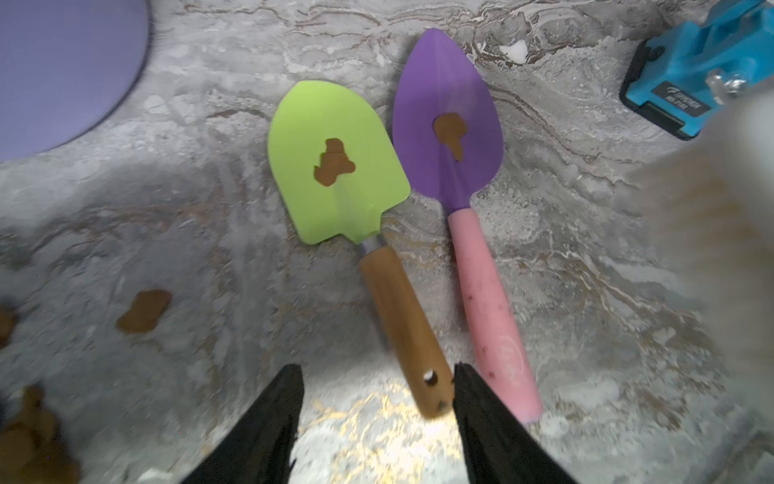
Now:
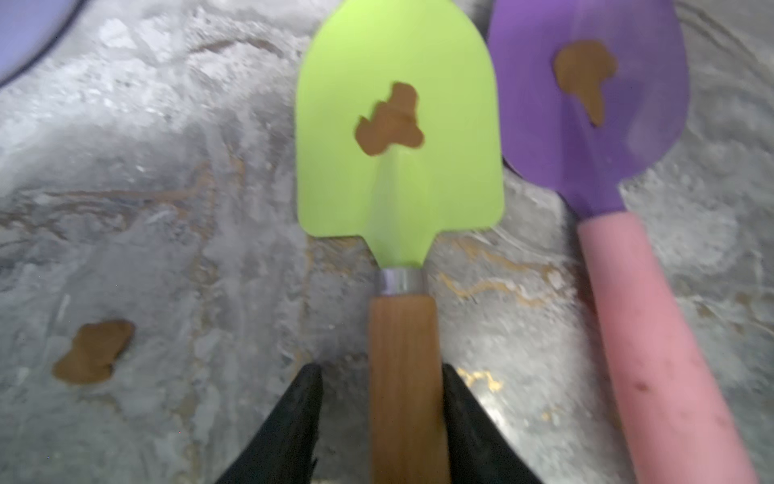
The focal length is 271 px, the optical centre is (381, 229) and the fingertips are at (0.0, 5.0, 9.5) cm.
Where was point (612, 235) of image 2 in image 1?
[460, 221]
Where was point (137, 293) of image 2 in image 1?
[173, 272]
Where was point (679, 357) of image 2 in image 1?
[484, 279]
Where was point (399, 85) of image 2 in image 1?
[331, 140]
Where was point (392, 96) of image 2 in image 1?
[328, 147]
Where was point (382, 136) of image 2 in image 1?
[330, 172]
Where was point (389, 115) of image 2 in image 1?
[330, 158]
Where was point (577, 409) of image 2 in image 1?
[453, 326]
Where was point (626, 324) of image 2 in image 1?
[464, 267]
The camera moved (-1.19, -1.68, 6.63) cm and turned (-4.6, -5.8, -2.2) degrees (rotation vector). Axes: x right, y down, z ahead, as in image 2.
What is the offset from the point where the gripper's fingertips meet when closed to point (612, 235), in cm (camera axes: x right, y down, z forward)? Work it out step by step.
In image 1: (460, 221)
Lens distortion: small
Without the rotation = (460, 221) rotated by (4.6, 5.8, 2.2) degrees = (492, 202)
Parallax in x = 492 - 612 = -120 px
Pixels from centre = 492 - 381 = 111 px
Depth = (focal length · move right - pixels from centre · move ahead) / parallax = (271 · (-1.19) - 111 · 6.63) / (-120) = (-322.49 - 735.93) / (-120) = -1058.42 / (-120) = 8.8 cm
Right of the camera = (x - centre x) · depth / focal length = (612 - 381) · 8.8 / 271 = 7.5 cm
Down from the camera = (y - centre y) · depth / focal length = (235 - 229) · 8.8 / 271 = 0.2 cm
Offset = (right, down, depth) - fingertips = (7.5, 0.2, 8.8) - (0.0, 5.0, 9.5) = (7.5, -4.8, -0.7) cm
Between the fingers? no
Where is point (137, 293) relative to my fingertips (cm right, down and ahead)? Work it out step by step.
In image 1: (173, 272)
Lens distortion: small
Without the rotation = (173, 272) rotated by (4.6, 5.8, 2.2) degrees = (214, 241)
Parallax in x = 214 - 137 = 77 px
Pixels from centre = 214 - 381 = -167 px
Depth = (focal length · move right - pixels from centre · move ahead) / parallax = (271 · (-1.19) - (-167) · 6.63) / 77 = (-322.49 - (-1107.21)) / 77 = 784.72 / 77 = 10.2 cm
Right of the camera = (x - centre x) · depth / focal length = (137 - 381) · 10.2 / 271 = -9.2 cm
Down from the camera = (y - centre y) · depth / focal length = (293 - 229) · 10.2 / 271 = 2.4 cm
Offset = (right, down, depth) - fingertips = (-9.2, 2.4, 10.2) - (0.0, 5.0, 9.5) = (-9.2, -2.6, 0.7) cm
Between the fingers? no
